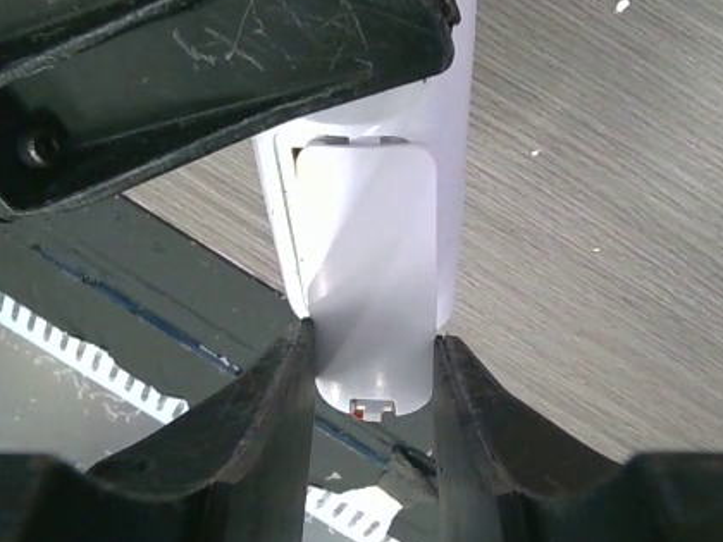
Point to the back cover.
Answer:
(367, 236)

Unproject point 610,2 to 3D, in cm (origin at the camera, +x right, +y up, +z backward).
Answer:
(8.8, 9.5, -23.3)

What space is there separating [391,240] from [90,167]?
0.189 feet

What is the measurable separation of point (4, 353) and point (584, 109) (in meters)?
0.359

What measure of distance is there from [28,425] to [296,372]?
0.390 meters

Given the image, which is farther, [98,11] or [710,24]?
[710,24]

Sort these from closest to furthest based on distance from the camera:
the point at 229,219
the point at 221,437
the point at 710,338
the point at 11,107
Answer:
the point at 221,437, the point at 11,107, the point at 710,338, the point at 229,219

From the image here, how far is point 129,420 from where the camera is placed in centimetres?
41.0

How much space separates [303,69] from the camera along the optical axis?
0.345ft

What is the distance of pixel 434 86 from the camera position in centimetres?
12.2

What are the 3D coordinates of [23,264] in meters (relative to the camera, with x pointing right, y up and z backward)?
(-0.185, 0.004, -0.373)

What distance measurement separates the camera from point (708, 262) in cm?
26.6

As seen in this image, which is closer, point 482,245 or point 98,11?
point 98,11

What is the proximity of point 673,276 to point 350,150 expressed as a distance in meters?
0.197

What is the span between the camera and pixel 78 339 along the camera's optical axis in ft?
1.280

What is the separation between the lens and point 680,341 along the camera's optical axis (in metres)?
0.286

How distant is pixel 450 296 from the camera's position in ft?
0.482

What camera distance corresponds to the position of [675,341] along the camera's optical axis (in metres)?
0.286
